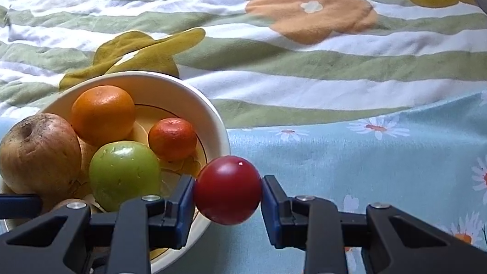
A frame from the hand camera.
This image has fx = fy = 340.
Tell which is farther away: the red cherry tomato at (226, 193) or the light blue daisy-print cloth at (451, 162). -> light blue daisy-print cloth
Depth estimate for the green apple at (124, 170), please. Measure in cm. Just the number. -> 22.3
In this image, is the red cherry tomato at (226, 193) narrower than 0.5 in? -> No.
